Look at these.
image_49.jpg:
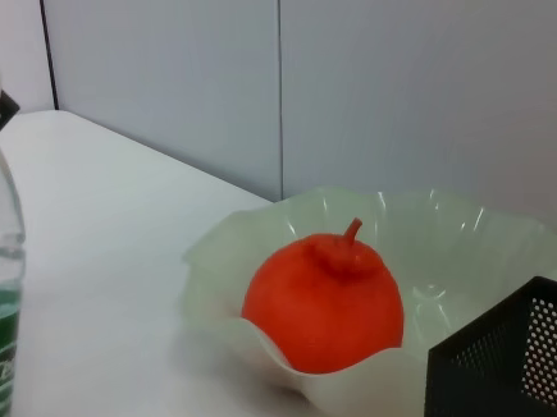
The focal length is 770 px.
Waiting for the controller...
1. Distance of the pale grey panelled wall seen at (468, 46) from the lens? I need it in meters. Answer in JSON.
{"answer_m": 0.477}
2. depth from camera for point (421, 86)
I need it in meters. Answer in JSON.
{"answer_m": 0.512}
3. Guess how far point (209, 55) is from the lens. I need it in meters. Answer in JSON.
{"answer_m": 0.681}
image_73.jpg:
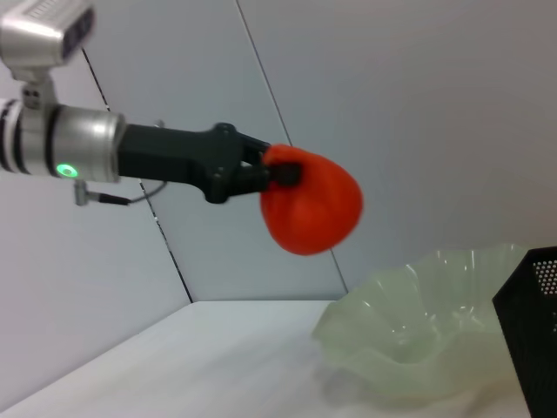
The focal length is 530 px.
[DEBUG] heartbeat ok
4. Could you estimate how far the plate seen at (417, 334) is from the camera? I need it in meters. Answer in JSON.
{"answer_m": 0.521}
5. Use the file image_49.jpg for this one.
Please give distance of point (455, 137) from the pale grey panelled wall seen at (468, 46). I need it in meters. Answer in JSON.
{"answer_m": 0.059}
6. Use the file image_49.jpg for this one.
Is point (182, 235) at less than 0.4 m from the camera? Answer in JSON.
{"answer": false}
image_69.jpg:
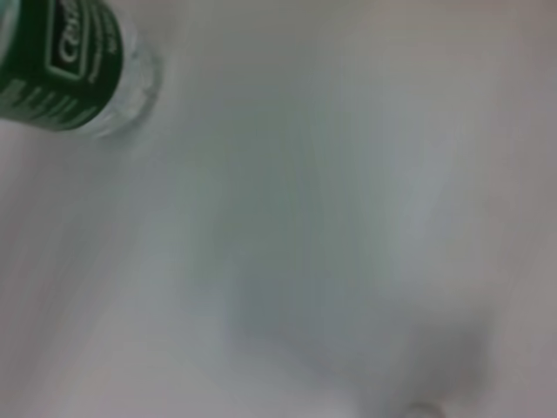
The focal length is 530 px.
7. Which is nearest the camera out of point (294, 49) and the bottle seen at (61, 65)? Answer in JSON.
{"answer": "bottle seen at (61, 65)"}
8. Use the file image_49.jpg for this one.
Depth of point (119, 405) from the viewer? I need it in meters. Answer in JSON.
{"answer_m": 0.392}
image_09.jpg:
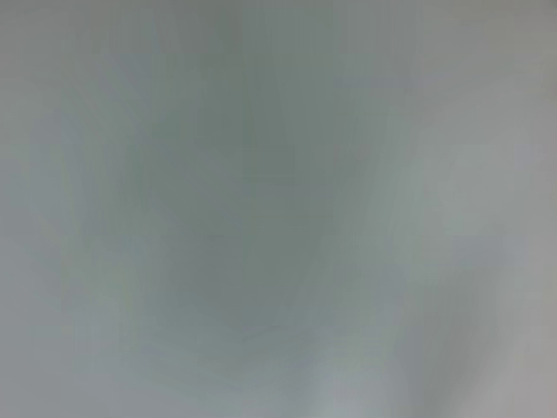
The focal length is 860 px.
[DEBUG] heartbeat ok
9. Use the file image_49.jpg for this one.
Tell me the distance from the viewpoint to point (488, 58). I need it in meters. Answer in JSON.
{"answer_m": 0.468}
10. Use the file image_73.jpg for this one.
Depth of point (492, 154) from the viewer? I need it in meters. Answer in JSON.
{"answer_m": 0.502}
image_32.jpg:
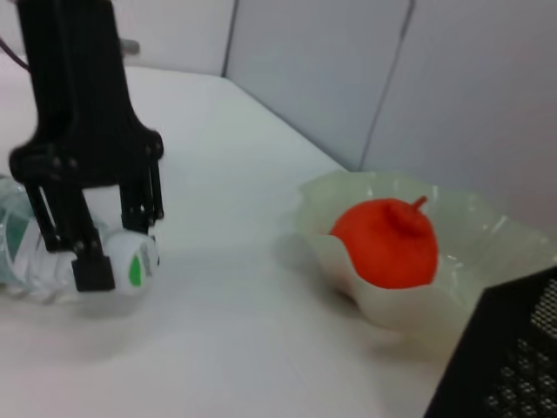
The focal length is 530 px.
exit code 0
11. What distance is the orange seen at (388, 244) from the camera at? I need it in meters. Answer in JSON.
{"answer_m": 0.379}
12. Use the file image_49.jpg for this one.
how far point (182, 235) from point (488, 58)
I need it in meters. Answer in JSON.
{"answer_m": 0.256}
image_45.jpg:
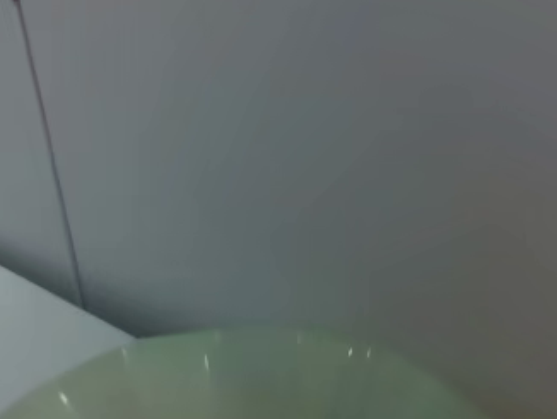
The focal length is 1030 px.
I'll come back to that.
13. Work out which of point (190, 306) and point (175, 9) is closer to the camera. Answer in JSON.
{"answer": "point (175, 9)"}
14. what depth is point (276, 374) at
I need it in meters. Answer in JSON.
{"answer_m": 0.440}
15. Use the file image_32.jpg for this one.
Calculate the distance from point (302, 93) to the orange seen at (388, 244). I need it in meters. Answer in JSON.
{"answer_m": 0.413}
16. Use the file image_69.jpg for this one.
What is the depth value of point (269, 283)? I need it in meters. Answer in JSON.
{"answer_m": 0.220}
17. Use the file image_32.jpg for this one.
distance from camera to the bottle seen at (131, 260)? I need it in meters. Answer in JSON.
{"answer_m": 0.288}
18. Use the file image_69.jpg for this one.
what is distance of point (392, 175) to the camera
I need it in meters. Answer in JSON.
{"answer_m": 0.205}
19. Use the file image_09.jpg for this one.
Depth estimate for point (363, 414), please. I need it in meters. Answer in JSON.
{"answer_m": 0.255}
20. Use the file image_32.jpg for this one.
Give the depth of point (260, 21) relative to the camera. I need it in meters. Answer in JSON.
{"answer_m": 0.828}
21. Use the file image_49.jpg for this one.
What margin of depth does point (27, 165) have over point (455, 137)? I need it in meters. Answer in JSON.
{"answer_m": 0.236}
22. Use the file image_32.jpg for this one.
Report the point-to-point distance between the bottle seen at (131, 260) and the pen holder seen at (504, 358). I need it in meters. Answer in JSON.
{"answer_m": 0.190}
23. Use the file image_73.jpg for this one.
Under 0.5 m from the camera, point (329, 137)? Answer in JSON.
{"answer": false}
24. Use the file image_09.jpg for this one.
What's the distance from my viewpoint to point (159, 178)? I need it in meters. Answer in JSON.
{"answer_m": 0.274}
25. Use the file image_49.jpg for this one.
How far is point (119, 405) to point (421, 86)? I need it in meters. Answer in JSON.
{"answer_m": 0.278}
